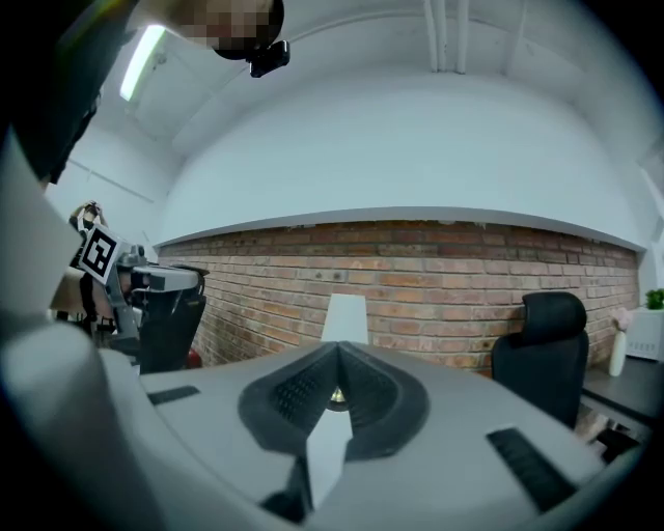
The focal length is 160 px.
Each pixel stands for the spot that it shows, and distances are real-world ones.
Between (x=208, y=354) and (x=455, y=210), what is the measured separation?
1.550 metres

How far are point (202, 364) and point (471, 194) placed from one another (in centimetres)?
176.3

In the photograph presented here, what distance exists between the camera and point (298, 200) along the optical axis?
2.020 feet

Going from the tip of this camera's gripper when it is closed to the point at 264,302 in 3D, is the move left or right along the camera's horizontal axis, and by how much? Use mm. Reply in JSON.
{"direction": "left", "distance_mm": 354}

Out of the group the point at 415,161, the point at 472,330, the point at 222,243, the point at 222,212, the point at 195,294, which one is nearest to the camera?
the point at 472,330

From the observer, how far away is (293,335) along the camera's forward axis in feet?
2.113

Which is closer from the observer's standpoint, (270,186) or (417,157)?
(417,157)

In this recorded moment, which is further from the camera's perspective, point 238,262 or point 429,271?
point 238,262

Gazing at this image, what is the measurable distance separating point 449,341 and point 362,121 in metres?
1.032

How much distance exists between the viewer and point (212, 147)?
1.203 metres

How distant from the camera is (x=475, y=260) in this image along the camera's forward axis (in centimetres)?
47.7

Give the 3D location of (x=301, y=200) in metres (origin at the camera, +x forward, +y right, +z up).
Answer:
(0.610, -0.143, 0.262)

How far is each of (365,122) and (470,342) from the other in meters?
1.045

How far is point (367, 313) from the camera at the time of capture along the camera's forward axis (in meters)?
0.569

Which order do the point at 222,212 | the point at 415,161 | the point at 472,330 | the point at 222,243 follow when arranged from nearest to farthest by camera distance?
the point at 472,330
the point at 415,161
the point at 222,212
the point at 222,243

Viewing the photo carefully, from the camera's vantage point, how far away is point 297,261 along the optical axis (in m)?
0.718

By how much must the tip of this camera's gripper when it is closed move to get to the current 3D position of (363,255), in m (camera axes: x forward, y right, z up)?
(0.517, 0.116, 0.088)

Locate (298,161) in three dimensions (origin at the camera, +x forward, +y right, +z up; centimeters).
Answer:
(67.3, -18.5, 50.1)

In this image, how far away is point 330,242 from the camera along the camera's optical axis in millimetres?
683

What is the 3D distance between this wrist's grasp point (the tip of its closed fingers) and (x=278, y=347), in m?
0.692

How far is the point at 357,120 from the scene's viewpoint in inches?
24.75

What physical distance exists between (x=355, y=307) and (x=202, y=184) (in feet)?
5.090

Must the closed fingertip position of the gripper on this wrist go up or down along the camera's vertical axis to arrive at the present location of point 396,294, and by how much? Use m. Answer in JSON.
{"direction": "down", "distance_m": 0.056}

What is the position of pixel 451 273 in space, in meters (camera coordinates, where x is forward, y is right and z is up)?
(0.501, 0.422, -0.033)

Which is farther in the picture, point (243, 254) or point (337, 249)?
point (243, 254)

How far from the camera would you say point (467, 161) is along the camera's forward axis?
426 millimetres

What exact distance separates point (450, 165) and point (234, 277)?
118.6cm
